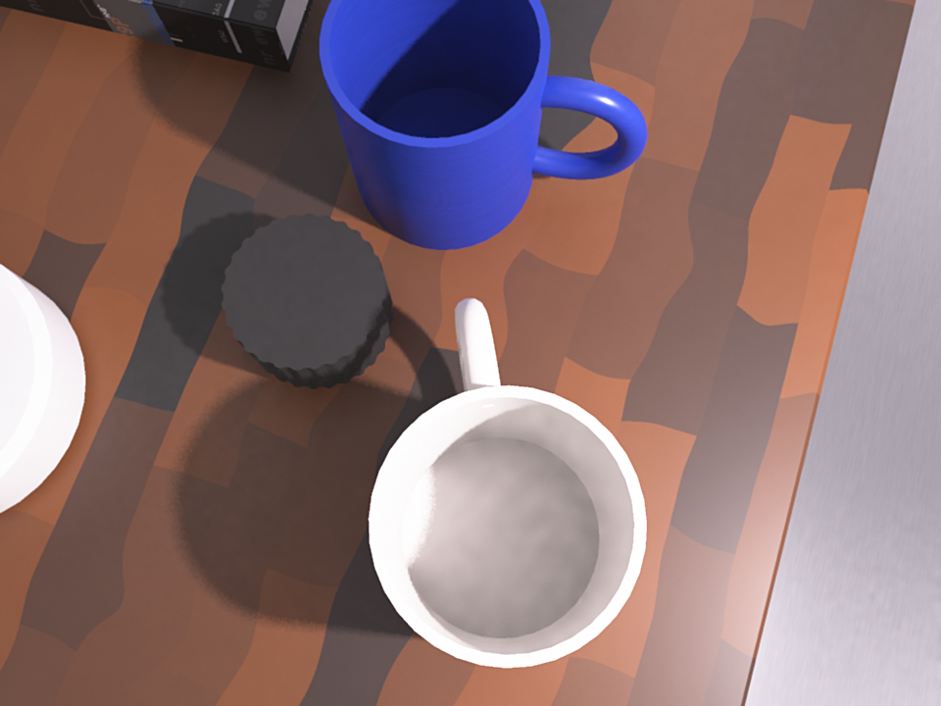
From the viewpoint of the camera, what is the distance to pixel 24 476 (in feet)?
1.034

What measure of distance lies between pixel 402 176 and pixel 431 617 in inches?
5.50

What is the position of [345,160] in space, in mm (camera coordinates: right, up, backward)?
(-50, 77, -363)

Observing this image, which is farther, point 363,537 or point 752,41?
point 752,41

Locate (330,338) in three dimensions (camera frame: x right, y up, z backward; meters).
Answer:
(-0.048, 0.005, -0.313)

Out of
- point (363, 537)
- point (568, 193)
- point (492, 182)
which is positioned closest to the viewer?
point (492, 182)

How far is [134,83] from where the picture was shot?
37.2 cm

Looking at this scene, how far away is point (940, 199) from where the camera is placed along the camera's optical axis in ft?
4.215

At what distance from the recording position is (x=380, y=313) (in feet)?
1.034

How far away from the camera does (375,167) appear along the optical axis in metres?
0.298

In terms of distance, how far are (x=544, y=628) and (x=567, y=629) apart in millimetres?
46

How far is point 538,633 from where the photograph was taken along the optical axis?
30.3 centimetres

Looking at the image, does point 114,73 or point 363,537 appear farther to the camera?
point 114,73

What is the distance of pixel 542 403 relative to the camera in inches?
10.23

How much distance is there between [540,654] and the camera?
0.242 m

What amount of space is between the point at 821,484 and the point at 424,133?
0.989 m

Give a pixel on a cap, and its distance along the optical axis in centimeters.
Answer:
(309, 301), 31.6 centimeters

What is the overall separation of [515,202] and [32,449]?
19.0 centimetres
